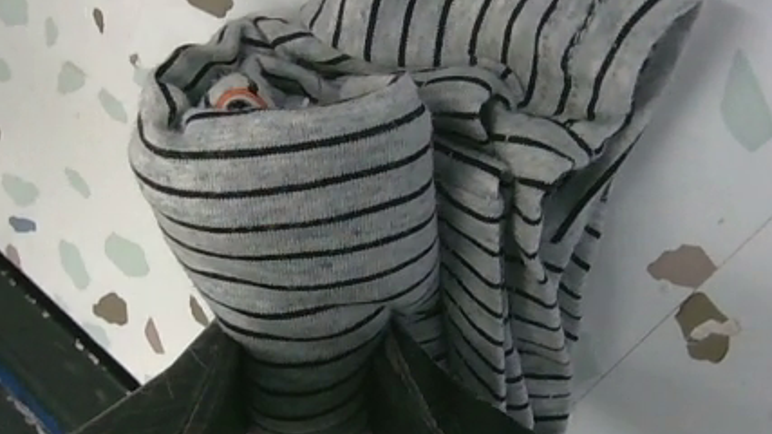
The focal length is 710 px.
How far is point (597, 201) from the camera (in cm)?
11.4
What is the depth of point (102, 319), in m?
0.243
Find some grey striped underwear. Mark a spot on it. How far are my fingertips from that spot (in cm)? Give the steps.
Where the fingertips would meet: pixel (311, 324), depth ≈ 14.9 cm
Grey striped underwear: pixel (398, 150), depth ≈ 10.2 cm
Forward = object depth − fingertip depth = 10.2 − 14.9 = -4.7 cm
Right of the fingertips ≈ 1.3 cm
Down from the fingertips ≈ -3.1 cm
Distance = √(forward² + right² + down²) = √((-4.7)² + 1.3² + (-3.1)²) = 5.8 cm
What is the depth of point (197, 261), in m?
0.113
